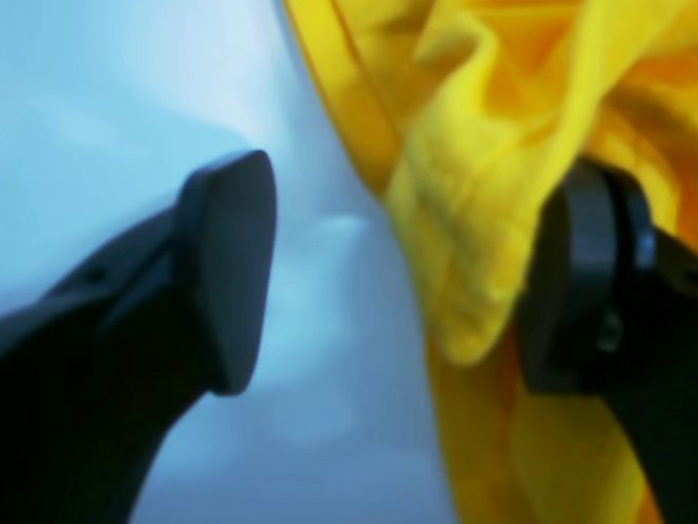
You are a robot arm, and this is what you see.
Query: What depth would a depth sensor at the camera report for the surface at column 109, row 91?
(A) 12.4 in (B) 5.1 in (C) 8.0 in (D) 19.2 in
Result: (B) 5.1 in
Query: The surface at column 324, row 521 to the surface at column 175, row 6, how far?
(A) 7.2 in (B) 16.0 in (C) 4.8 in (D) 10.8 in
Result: (C) 4.8 in
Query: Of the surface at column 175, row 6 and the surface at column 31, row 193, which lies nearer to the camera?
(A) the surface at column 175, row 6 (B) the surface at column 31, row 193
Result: (A) the surface at column 175, row 6
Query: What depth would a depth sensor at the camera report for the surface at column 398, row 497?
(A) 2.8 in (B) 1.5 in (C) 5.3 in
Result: (C) 5.3 in
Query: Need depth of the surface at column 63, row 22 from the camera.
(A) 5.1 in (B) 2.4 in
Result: (A) 5.1 in
